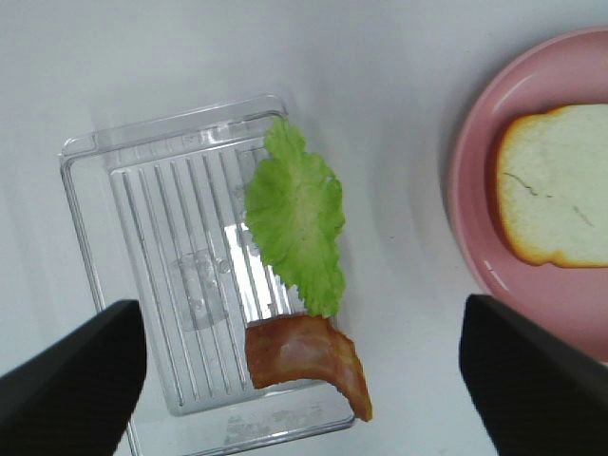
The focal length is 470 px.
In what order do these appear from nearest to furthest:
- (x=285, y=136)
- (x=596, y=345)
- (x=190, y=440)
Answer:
(x=285, y=136), (x=596, y=345), (x=190, y=440)

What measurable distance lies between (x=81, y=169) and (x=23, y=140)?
4.4cm

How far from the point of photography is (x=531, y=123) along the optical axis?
11.52 inches

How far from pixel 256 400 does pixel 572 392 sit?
0.909 feet

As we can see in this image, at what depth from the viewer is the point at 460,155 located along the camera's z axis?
0.306 metres

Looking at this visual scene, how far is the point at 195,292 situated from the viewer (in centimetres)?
32.3

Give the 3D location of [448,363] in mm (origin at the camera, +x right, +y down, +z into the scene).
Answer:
(100, 107, 322)

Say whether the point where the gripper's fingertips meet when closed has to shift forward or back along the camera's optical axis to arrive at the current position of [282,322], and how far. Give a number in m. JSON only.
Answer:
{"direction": "forward", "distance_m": 0.194}

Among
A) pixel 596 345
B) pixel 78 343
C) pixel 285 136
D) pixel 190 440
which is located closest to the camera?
pixel 78 343

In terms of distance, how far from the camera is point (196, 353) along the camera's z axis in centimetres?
32.3

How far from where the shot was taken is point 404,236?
320mm

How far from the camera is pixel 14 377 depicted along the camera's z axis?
3.22 inches

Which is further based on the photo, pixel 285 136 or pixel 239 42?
pixel 239 42

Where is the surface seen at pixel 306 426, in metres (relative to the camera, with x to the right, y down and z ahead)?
(0.003, 0.129, 0.279)

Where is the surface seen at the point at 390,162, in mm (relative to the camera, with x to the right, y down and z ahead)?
(61, -30, 319)

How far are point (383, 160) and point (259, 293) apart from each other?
0.124 meters

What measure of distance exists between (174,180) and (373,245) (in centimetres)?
14.4

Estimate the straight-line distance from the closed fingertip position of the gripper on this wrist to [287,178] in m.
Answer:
0.162

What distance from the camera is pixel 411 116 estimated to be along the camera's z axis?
0.319 meters

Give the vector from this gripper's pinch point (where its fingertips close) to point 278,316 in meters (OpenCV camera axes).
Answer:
(-0.016, 0.044, 0.201)

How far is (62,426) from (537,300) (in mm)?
299

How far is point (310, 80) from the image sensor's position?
0.319 metres

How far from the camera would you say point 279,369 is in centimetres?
31.4

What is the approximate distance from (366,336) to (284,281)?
0.225 ft

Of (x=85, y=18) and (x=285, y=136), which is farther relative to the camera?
(x=85, y=18)

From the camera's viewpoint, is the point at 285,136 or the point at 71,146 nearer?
the point at 285,136

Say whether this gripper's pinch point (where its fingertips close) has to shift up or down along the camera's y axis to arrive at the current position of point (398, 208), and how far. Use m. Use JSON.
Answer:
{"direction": "up", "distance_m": 0.031}
